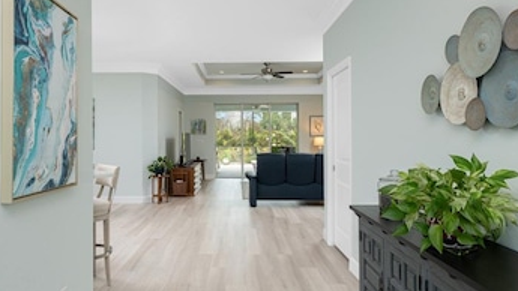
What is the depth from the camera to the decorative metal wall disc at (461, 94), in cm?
207.4
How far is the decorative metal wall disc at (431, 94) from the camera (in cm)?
237.7
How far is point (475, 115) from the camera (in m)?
1.903
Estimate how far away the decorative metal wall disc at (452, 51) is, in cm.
211.9
